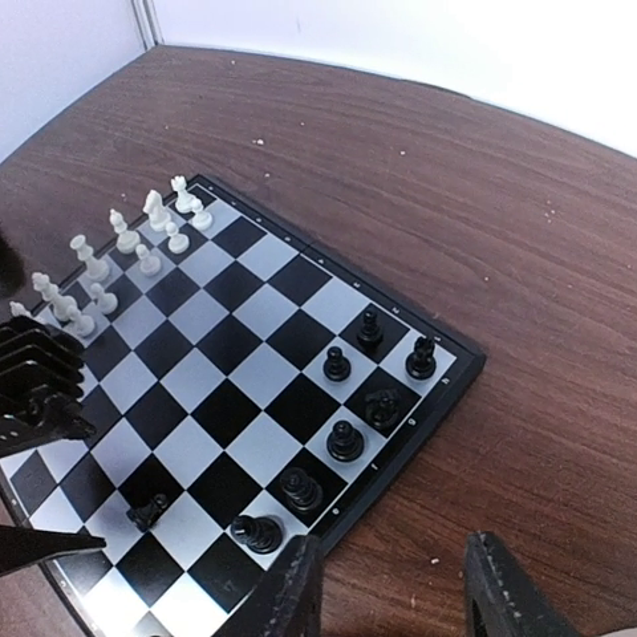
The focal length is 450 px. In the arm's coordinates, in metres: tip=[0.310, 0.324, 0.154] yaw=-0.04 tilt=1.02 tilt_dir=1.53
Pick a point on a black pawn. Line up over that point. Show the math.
Black pawn: pixel (345, 441)
Spot straight below the gripper: (393, 575)
Error right in the image ≈ -0.024 m
Error up in the image ≈ 0.067 m
Image right, in the arm's axes = (cos(yaw), sin(yaw)) = (cos(-0.04), sin(-0.04)) = (0.999, -0.040)
Image up, in the arm's axes = (-sin(yaw), cos(yaw)) = (0.040, 0.999)
Move = error right * image right + error up * image up = -0.024 * (0.999, -0.040) + 0.067 * (0.040, 0.999) = (-0.021, 0.068) m
New position = tip + move = (0.310, 0.324) + (-0.021, 0.068) = (0.289, 0.392) m
Distance to move = sqrt((-0.021)^2 + 0.068^2) = 0.071 m
Lined up before moving (within 0.02 m)? 0.071 >= 0.02, so no
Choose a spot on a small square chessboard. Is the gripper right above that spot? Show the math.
Small square chessboard: pixel (210, 398)
Spot straight below the gripper: (393, 575)
Error right in the image ≈ -0.105 m
Error up in the image ≈ 0.093 m
Image right, in the arm's axes = (cos(yaw), sin(yaw)) = (cos(-0.04), sin(-0.04)) = (0.999, -0.040)
Image up, in the arm's axes = (-sin(yaw), cos(yaw)) = (0.040, 0.999)
Move = error right * image right + error up * image up = -0.105 * (0.999, -0.040) + 0.093 * (0.040, 0.999) = (-0.101, 0.097) m
New position = tip + move = (0.310, 0.324) + (-0.101, 0.097) = (0.209, 0.421) m
Distance to move = sqrt((-0.101)^2 + 0.097^2) = 0.140 m
Lined up (within 0.02 m)? 0.140 >= 0.02, so no
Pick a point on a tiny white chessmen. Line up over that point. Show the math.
Tiny white chessmen: pixel (128, 238)
Spot straight below the gripper: (393, 575)
Error right in the image ≈ -0.197 m
Error up in the image ≈ 0.212 m
Image right, in the arm's axes = (cos(yaw), sin(yaw)) = (cos(-0.04), sin(-0.04)) = (0.999, -0.040)
Image up, in the arm's axes = (-sin(yaw), cos(yaw)) = (0.040, 0.999)
Move = error right * image right + error up * image up = -0.197 * (0.999, -0.040) + 0.212 * (0.040, 0.999) = (-0.188, 0.220) m
New position = tip + move = (0.310, 0.324) + (-0.188, 0.220) = (0.122, 0.544) m
Distance to move = sqrt((-0.188)^2 + 0.220^2) = 0.289 m
Lined up before moving (within 0.02 m)? 0.289 >= 0.02, so no
